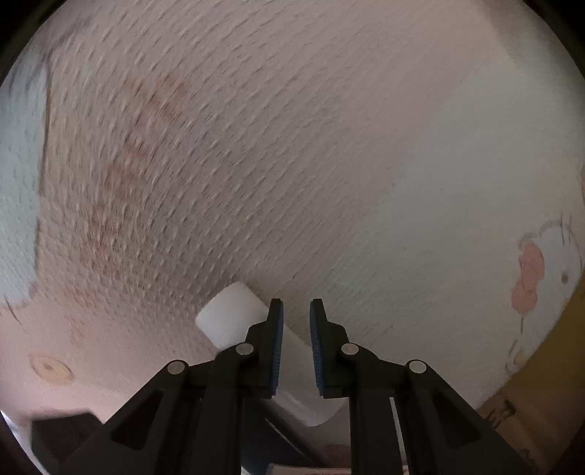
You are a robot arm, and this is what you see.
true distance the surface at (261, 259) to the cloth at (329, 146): 75 millimeters
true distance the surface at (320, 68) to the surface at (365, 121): 43 millimeters
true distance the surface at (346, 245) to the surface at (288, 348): 72 millimeters
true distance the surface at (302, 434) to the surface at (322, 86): 239 millimeters
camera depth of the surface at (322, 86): 89 millimeters
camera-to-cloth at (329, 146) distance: 112 millimeters
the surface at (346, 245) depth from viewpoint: 139 millimeters
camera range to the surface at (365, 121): 111 millimeters
